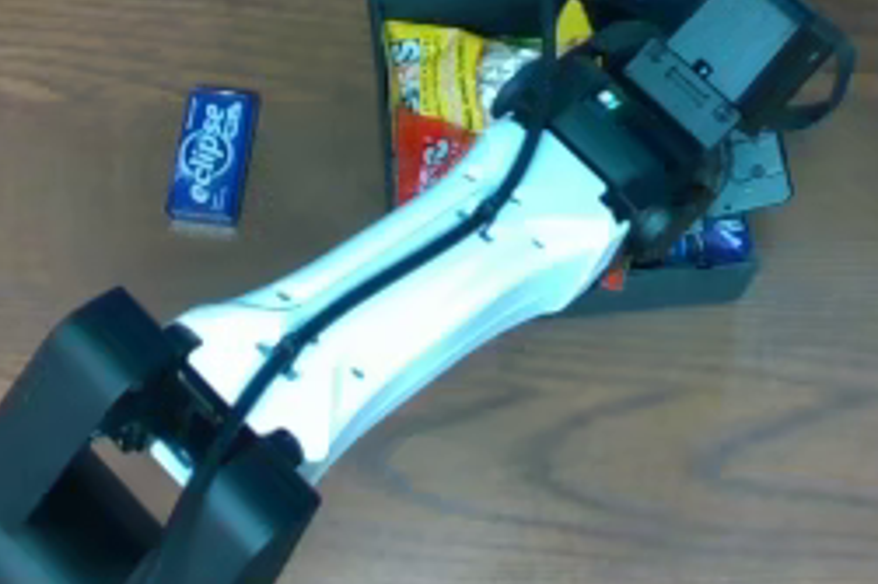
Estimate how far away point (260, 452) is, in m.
0.457
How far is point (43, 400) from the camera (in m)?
0.464
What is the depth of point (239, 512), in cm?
44.4
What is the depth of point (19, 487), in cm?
47.2
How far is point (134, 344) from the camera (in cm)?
46.5
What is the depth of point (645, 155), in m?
0.597
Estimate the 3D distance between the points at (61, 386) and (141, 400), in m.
0.036
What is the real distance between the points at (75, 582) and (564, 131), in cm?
23.4
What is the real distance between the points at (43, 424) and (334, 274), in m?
0.102
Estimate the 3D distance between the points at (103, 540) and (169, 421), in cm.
4.2
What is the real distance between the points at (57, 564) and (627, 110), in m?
0.266
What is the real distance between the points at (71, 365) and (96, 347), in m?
0.009
